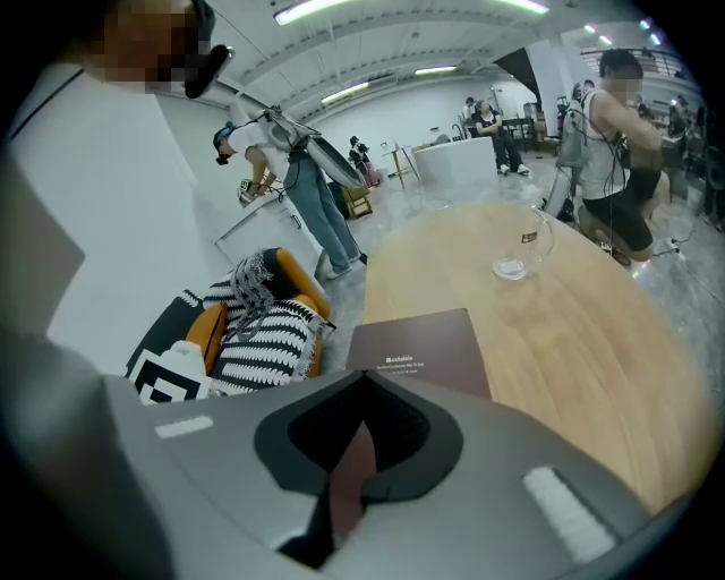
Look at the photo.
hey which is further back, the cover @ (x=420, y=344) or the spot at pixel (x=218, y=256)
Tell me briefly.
The spot at pixel (x=218, y=256) is more distant.

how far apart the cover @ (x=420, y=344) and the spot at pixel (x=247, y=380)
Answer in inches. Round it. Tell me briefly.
Looks like 18 inches.

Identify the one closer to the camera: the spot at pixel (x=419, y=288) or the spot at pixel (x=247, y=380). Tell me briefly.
The nearer one is the spot at pixel (x=419, y=288).

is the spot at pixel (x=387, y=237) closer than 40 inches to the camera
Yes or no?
yes

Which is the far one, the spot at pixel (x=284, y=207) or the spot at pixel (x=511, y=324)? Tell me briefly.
The spot at pixel (x=284, y=207) is the more distant one.

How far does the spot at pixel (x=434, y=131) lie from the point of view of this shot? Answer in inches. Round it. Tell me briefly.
Estimated at 133 inches.

